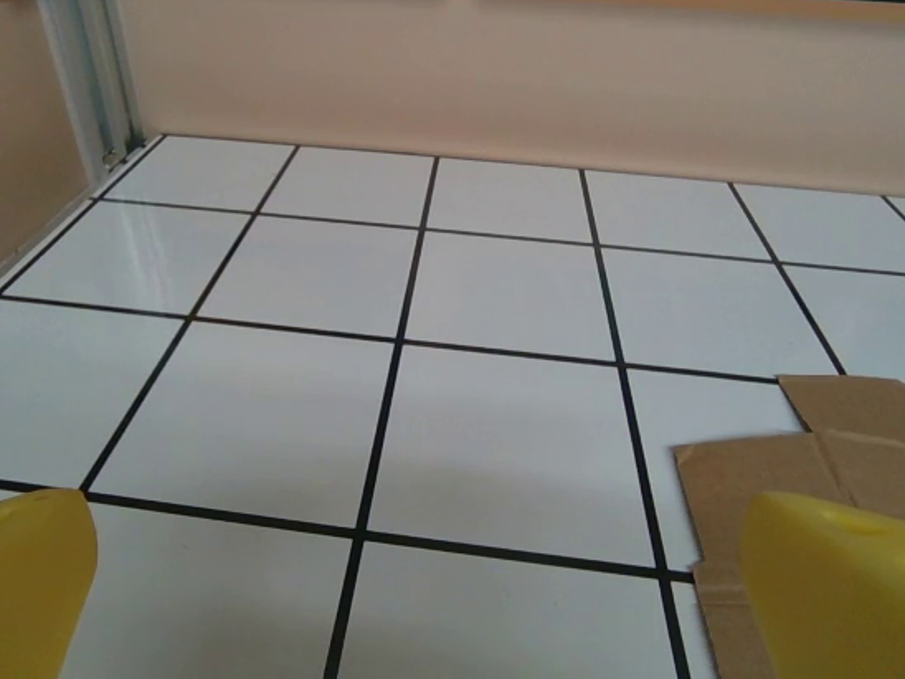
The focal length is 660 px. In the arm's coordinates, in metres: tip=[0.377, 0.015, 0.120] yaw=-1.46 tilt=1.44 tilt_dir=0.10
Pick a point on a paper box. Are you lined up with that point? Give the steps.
Paper box: pixel (848, 450)
Spot straight below the gripper: below the image
Gap right in the image ≈ 0.175 m
Gap up in the image ≈ 0.116 m
Image right, in the arm's axes = (cos(yaw), sin(yaw)) = (cos(-1.46), sin(-1.46)) = (0.111, -0.994)
Image up, in the arm's axes = (-sin(yaw), cos(yaw)) = (0.994, 0.111)
Move = gap right * image right + gap up * image up = 0.175 * (0.111, -0.994) + 0.116 * (0.994, 0.111) = (0.135, -0.161) m
Target = tip + move = (0.377, 0.015) + (0.135, -0.161) = (0.512, -0.146) m
Length of the move = sqrt(0.135^2 + (-0.161)^2) = 0.210 m
Lined up (within 0.02 m)? 0.210 >= 0.02, so no
